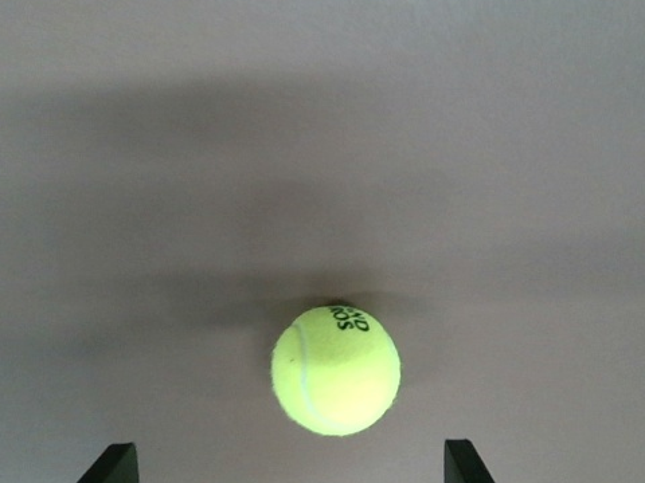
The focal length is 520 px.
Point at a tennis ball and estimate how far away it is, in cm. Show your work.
Position in the image: (336, 360)
Edges: (335, 306), (335, 435)
Size in the image = 435 - 306 = 129 px
Actual size ≈ 6.7 cm
Depth = focal length × actual size / size in the image = 520 × 6.7 / 129 = 27.0 cm
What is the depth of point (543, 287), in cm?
30.1
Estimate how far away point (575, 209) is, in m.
0.28
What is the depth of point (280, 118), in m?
0.26
